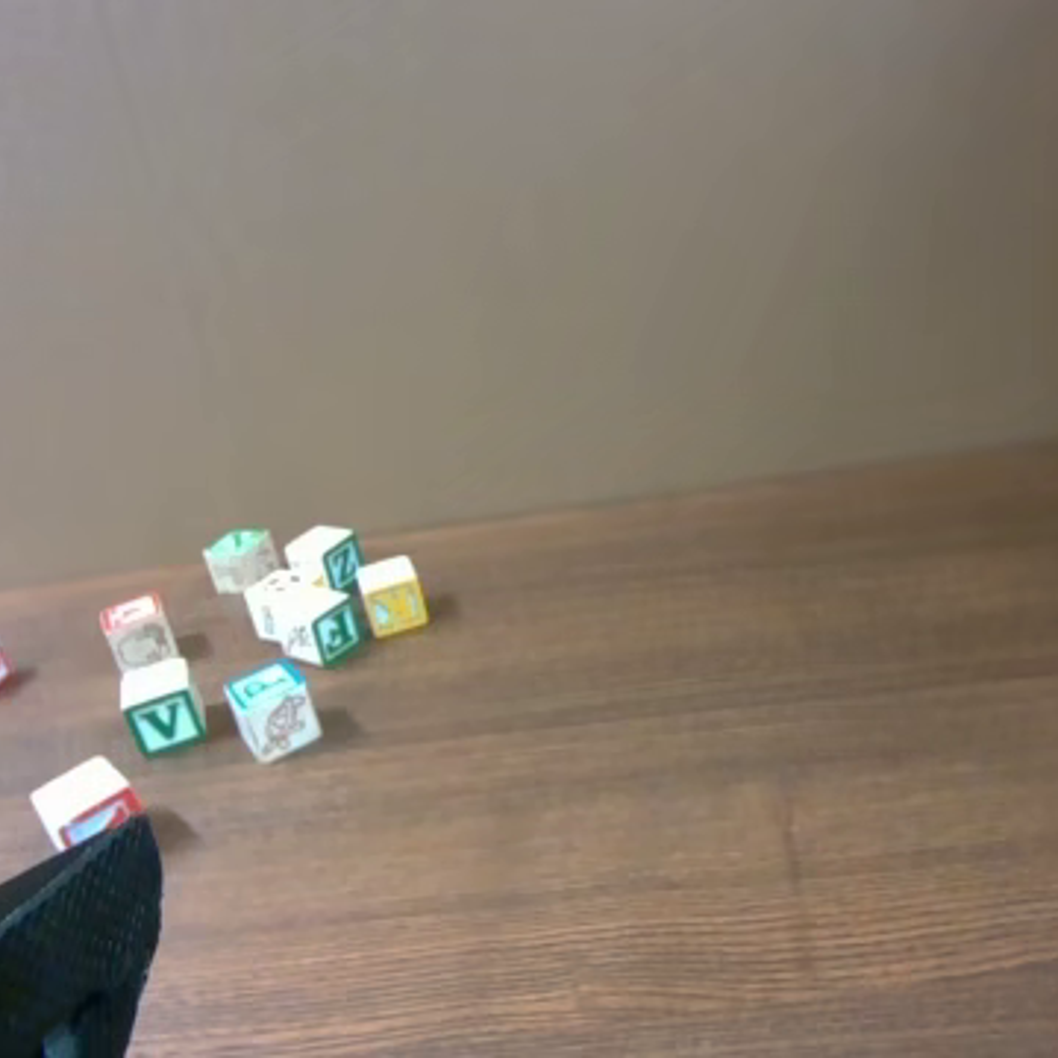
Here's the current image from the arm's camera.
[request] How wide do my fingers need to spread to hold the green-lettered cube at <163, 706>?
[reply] 1.2 inches
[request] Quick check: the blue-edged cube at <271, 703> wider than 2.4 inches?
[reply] no
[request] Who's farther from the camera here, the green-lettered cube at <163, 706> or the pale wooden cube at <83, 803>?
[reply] the green-lettered cube
